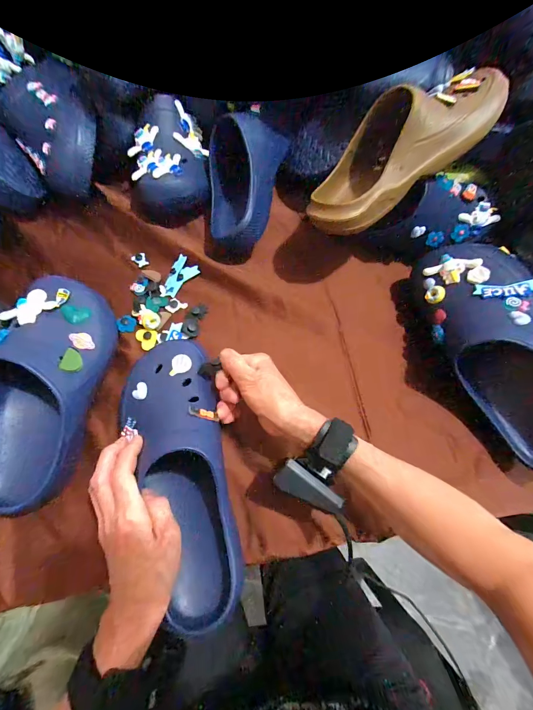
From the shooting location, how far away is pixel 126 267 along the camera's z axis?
19.81 inches

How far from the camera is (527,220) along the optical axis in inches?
16.95

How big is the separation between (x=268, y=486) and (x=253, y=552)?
0.07m

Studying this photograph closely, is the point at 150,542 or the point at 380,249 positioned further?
the point at 380,249

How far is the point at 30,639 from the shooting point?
2.211 ft

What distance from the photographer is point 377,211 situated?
15.67 inches

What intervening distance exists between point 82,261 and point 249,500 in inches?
17.37

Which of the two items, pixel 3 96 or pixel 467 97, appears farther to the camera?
pixel 3 96

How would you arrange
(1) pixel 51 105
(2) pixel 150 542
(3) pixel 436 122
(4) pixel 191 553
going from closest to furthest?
(2) pixel 150 542, (4) pixel 191 553, (3) pixel 436 122, (1) pixel 51 105

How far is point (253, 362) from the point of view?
0.34 metres

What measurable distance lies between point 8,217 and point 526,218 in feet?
2.43

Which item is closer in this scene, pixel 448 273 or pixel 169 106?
pixel 448 273

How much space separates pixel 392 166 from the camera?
37.0 centimetres

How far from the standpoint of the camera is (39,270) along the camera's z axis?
47.7cm

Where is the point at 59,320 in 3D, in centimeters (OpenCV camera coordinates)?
(-24.9, -4.2, 37.2)

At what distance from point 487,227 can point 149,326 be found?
511mm

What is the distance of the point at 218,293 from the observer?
47.6cm

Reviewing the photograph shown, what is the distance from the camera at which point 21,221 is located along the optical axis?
0.46m

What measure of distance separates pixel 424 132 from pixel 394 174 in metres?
0.05

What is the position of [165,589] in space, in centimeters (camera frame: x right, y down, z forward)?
(-8.7, 20.3, 26.7)

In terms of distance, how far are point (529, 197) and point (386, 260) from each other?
0.642 ft

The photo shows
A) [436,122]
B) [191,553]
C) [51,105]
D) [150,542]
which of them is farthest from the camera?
[51,105]

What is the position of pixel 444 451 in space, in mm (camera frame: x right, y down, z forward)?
(233, 126, 403)
